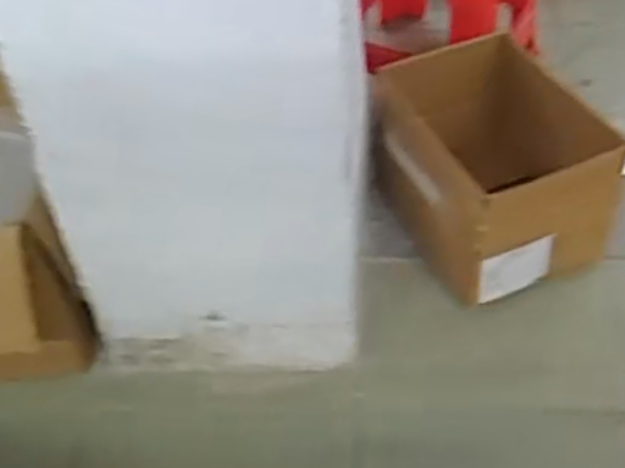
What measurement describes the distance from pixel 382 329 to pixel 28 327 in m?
0.520

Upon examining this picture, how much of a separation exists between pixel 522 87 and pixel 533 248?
0.919ft

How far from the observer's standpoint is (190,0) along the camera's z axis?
2.636 ft

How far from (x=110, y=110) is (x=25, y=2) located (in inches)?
5.17

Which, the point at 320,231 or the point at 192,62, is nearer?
the point at 192,62

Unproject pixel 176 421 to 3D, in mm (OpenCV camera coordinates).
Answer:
(-199, 274, 1249)

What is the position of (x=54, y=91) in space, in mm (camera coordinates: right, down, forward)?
(-266, -147, 877)

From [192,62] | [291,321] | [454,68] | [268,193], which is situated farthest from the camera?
[454,68]

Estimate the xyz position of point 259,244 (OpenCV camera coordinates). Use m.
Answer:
(-0.065, 0.012, 1.050)

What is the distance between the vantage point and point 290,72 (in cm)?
88.6

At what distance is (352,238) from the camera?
1068 mm

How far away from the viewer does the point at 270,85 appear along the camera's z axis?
89.0cm

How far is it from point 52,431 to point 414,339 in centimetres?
55.3

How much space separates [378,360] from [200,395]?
271 millimetres

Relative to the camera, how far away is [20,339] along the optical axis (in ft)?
3.693

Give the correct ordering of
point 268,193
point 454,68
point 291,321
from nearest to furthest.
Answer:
point 268,193, point 291,321, point 454,68

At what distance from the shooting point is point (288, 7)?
83.2 cm

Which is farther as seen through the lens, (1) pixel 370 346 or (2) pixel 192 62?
(1) pixel 370 346

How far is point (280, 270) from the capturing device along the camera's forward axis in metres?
1.095

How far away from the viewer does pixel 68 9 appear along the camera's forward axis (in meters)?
0.809

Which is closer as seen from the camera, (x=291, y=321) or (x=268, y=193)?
(x=268, y=193)

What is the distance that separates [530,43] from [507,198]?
0.506m

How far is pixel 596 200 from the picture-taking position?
124.7cm
